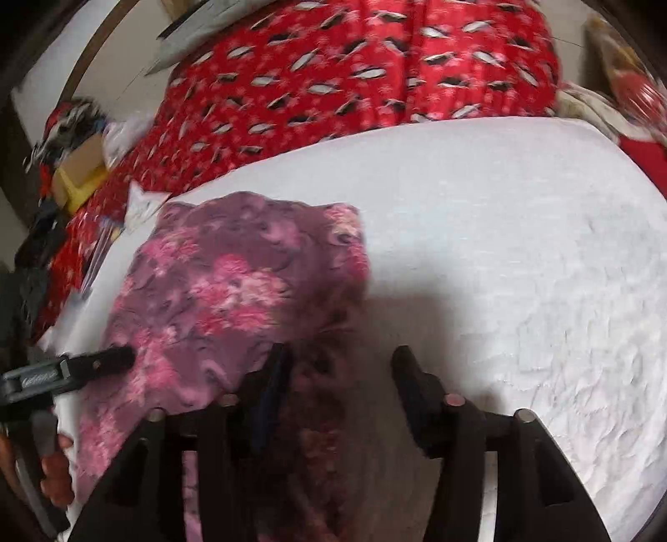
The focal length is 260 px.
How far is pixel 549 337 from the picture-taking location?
94mm

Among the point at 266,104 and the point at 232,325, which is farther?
the point at 266,104

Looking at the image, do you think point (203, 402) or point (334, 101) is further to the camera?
point (334, 101)

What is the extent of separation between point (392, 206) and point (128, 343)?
23.2 cm

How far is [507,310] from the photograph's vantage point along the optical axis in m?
0.113

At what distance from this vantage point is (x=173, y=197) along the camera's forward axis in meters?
0.543

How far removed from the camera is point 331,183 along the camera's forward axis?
0.245 m

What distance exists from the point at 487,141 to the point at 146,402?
1.204ft

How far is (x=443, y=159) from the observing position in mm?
213

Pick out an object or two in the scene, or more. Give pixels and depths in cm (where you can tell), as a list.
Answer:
- bed [375,54]
- garment [234,292]: 13.2 cm

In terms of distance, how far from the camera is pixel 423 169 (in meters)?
0.212

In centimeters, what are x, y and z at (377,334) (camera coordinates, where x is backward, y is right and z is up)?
(-13.0, 2.0, -2.6)

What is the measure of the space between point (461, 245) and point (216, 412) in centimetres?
15.4

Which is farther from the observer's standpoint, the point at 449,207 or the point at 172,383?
the point at 449,207

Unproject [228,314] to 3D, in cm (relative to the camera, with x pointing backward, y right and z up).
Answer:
(-12.4, -5.6, -1.5)

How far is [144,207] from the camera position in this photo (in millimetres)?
546

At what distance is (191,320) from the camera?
0.127 metres

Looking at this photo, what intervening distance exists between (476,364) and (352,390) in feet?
0.199
